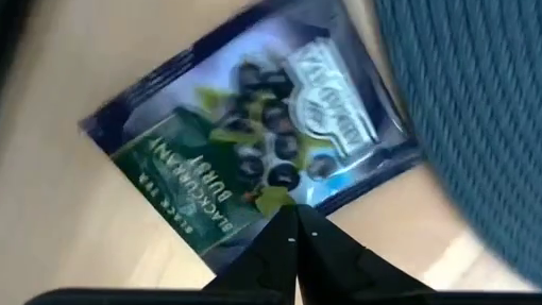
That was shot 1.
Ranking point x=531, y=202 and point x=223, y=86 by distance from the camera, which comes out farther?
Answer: point x=531, y=202
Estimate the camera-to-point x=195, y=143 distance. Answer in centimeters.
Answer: 9.5
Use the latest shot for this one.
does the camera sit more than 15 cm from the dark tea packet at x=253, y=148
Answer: no
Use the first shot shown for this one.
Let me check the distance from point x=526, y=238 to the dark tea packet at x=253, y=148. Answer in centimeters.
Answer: 10.4
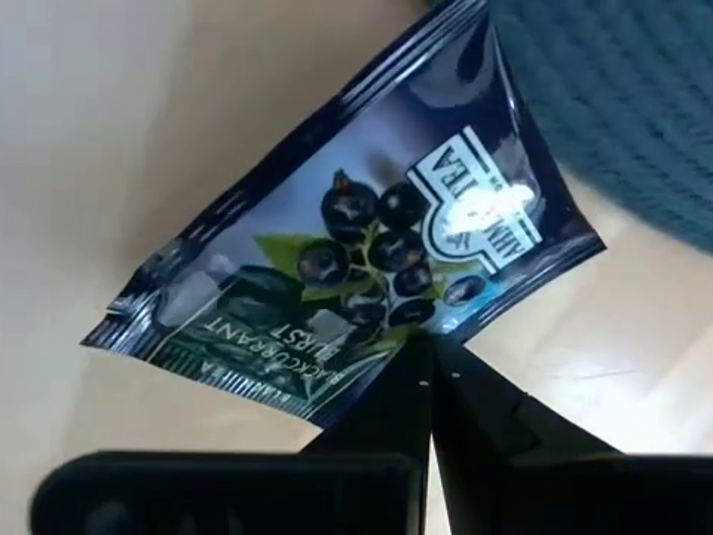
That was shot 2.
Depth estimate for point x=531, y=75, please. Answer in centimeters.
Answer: 7.8
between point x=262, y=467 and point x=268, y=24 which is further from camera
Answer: point x=268, y=24
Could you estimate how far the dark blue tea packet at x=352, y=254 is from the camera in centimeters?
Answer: 8.6
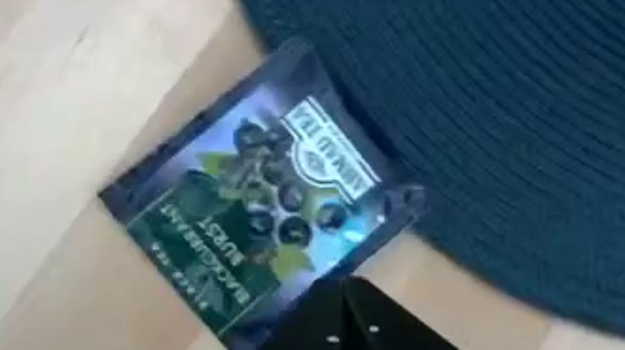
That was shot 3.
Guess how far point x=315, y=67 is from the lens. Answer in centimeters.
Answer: 18.7
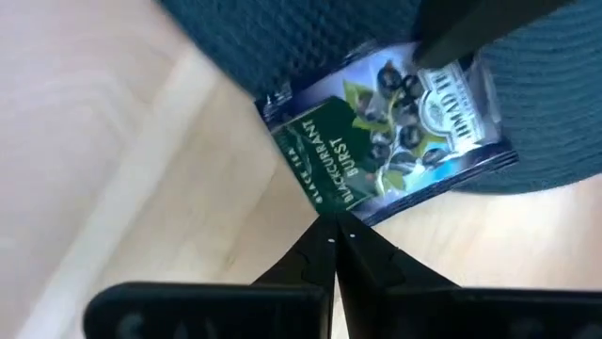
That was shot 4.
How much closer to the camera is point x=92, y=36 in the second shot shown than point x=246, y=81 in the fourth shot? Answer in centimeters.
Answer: 3.7
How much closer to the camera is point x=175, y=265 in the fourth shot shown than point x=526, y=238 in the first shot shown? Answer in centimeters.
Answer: 2.1
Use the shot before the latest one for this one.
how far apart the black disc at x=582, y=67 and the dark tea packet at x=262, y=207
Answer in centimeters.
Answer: 11.6
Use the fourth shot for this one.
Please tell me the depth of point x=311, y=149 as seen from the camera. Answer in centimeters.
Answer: 10.8
